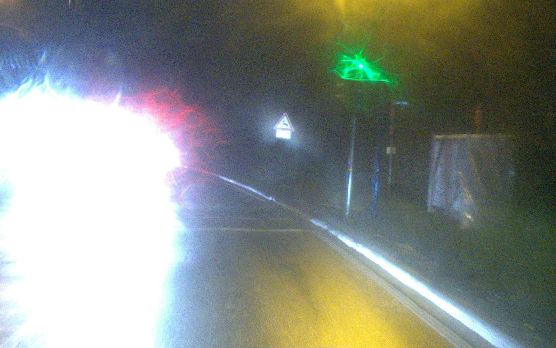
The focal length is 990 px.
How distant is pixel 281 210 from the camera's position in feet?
134

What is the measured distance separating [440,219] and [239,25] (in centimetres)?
2537

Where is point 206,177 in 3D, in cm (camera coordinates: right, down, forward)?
(-289, 30, 4107)

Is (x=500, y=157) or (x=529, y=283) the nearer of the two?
(x=529, y=283)

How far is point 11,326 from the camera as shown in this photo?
8.50 m

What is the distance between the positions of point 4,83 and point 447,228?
578 inches

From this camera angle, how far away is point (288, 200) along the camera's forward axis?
4095cm

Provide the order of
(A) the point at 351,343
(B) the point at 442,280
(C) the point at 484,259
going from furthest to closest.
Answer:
(C) the point at 484,259, (B) the point at 442,280, (A) the point at 351,343

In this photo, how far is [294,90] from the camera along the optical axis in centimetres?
4085

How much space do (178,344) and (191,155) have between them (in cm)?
5378

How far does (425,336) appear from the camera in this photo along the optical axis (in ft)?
27.1

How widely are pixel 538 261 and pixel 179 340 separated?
444cm

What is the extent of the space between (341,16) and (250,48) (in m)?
3.92

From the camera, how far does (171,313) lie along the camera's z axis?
368 inches

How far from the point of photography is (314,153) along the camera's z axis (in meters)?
40.9

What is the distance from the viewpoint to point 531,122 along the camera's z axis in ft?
41.7

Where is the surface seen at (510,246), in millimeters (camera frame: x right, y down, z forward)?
(2776, 890, 11777)

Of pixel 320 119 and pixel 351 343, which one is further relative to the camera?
pixel 320 119

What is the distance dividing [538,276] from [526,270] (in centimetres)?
88

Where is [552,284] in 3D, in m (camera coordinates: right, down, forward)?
(2.87, 1.17, 10.30)

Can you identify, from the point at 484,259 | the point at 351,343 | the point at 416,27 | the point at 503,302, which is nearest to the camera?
the point at 351,343

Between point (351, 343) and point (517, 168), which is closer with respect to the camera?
point (351, 343)

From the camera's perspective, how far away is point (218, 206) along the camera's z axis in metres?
41.0
